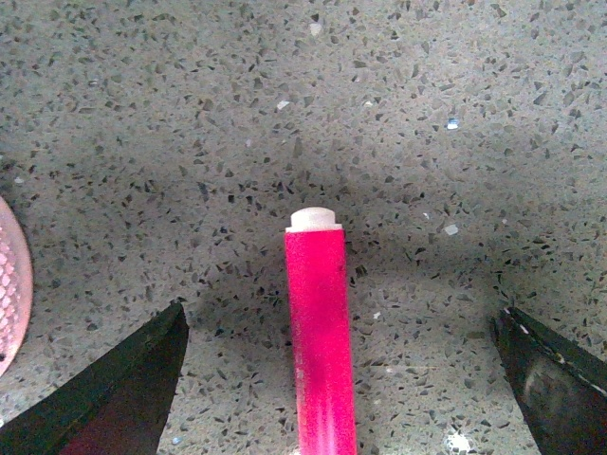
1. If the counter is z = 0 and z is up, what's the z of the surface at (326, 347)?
1.6 centimetres
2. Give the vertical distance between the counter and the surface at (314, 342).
1.6 centimetres
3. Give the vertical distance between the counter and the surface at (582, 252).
0.0 centimetres
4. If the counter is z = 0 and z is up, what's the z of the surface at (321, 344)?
1.6 centimetres
